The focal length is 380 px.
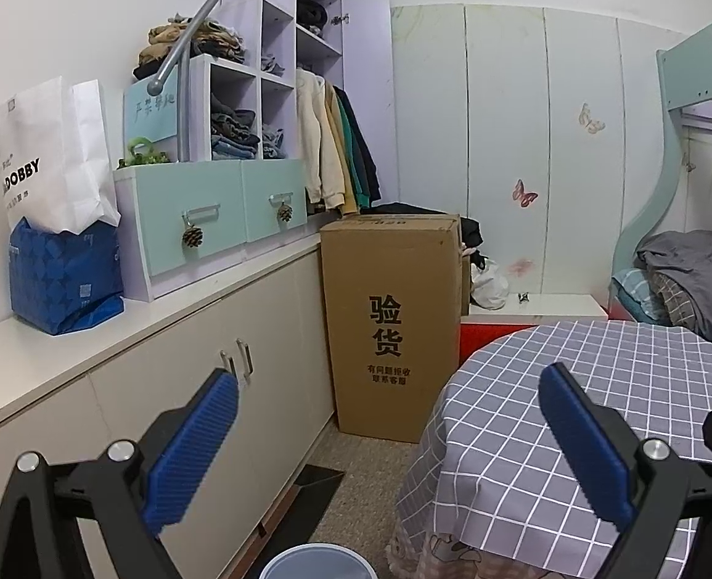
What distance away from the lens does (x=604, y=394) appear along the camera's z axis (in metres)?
0.439

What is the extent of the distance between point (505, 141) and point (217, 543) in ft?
6.239

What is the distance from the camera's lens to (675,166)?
129.3 centimetres

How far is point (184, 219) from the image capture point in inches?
32.27

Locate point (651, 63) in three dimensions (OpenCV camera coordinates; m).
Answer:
(1.448, -1.101, 1.190)

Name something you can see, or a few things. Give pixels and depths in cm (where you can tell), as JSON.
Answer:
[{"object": "tall cardboard box", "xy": [390, 315], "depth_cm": 125.4}, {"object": "countertop", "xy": [15, 345]}, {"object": "checked tablecloth", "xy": [598, 370], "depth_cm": 49.7}]

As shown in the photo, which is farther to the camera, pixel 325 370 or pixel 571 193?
pixel 571 193

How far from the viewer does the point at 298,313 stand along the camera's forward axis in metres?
1.187

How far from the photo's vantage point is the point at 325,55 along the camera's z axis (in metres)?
1.596

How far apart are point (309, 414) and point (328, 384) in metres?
0.182

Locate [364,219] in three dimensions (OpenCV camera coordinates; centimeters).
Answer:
(2.8, -25.8, 138.2)

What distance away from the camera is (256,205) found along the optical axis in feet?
3.544

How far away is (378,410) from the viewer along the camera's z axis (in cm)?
138.9

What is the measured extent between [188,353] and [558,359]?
699 millimetres

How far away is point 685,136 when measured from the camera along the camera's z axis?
1.234m

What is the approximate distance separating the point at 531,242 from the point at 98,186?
1.747m

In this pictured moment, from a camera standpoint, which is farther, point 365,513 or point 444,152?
point 444,152
